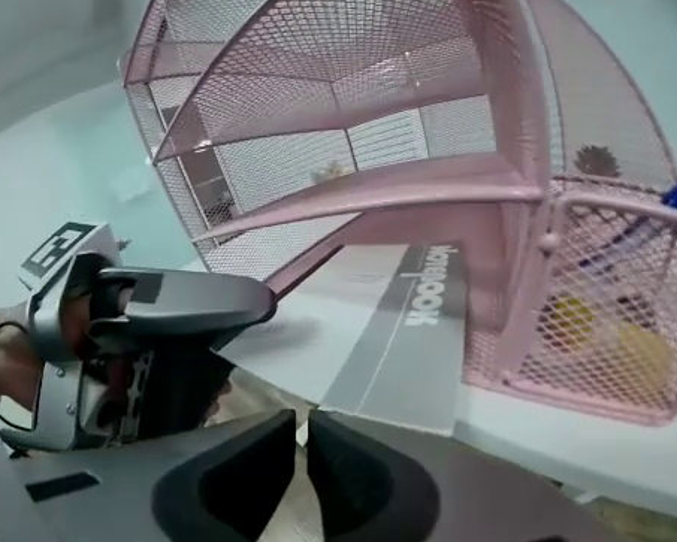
The range from the camera to pixel (133,206) is 1357 mm.
Seen from the camera, pixel (265,199) lies at a depth of 1101 mm.
Relative to the camera, pixel (118,181) sits at a depth of 1251 mm.
Looking through the camera, pixel (269,142) is about 890 mm away.
Given pixel (254,393) and pixel (372,132), the farther one from the lens is pixel (254,393).
Pixel (426,114) has a depth from the camera of 523 mm.
Straight-line distance, pixel (372,132) to pixel (254,393): 1195 mm.
